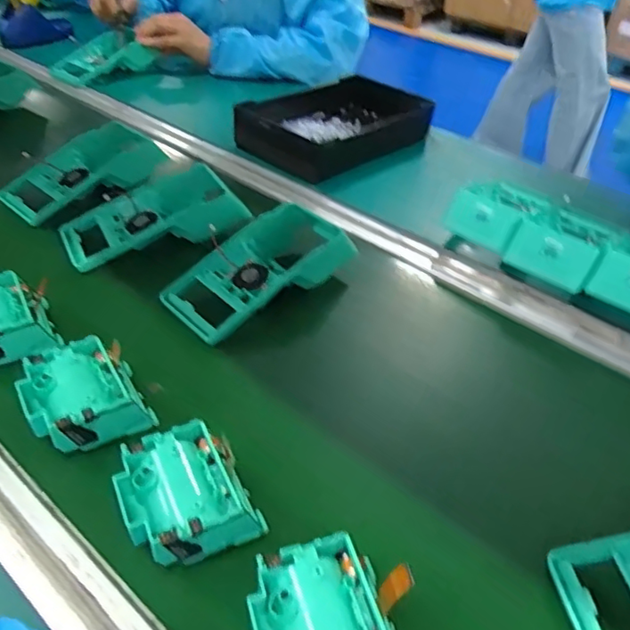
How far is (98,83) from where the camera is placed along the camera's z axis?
974 mm

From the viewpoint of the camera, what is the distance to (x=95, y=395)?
1.298 ft

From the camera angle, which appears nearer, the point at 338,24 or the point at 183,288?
the point at 183,288

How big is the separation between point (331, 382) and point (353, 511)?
0.374 ft

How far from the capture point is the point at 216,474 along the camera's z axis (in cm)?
36.9

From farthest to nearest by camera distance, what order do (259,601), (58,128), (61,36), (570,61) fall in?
1. (570,61)
2. (61,36)
3. (58,128)
4. (259,601)

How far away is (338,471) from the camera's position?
0.52m

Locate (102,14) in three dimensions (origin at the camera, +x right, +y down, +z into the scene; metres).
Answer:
(-0.371, -0.523, 0.991)

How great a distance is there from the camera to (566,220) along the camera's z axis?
656 millimetres

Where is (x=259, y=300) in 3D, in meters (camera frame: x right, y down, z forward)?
(-0.050, -0.013, 0.520)

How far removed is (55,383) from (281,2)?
0.90m

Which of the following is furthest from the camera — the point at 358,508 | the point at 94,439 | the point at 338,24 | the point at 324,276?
the point at 338,24

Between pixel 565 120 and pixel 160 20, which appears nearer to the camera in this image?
pixel 160 20

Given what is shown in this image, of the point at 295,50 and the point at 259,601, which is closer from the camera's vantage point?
the point at 259,601

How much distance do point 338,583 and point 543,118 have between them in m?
2.42

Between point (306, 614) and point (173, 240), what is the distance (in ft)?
1.34

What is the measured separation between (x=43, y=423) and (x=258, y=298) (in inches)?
8.18

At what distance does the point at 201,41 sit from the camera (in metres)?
1.05

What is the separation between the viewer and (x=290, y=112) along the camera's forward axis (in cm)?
85.0

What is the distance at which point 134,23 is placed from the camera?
1.02 meters

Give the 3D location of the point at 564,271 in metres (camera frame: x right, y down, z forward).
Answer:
(0.234, -0.041, 0.541)

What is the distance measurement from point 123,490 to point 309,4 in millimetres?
961

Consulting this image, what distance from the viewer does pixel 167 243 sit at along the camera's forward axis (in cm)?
60.2
